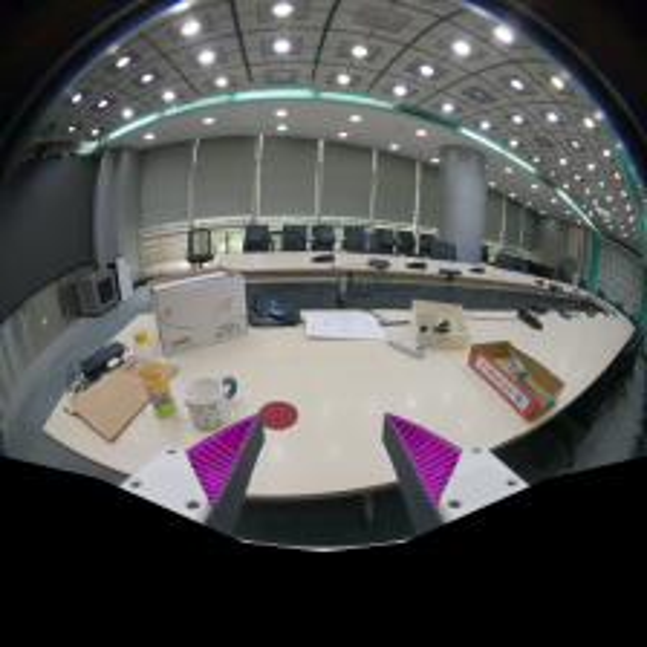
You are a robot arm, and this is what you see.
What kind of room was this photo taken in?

It was taken in a large meeting or conference room with long tables and dark chairs.

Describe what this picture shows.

A fisheye view shows a gripper with two purple-lined fingers facing a pale table that holds a mug, a bottle, boxes, papers and a red disc, with rows of chairs and a lit ceiling beyond.

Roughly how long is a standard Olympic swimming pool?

A standard Olympic swimming pool is 50 metres long.

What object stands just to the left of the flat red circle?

It is a mug with a handle and a speckled pattern.

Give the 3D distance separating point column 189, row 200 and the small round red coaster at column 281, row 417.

5.33 m

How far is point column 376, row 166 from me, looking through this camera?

5.16 m

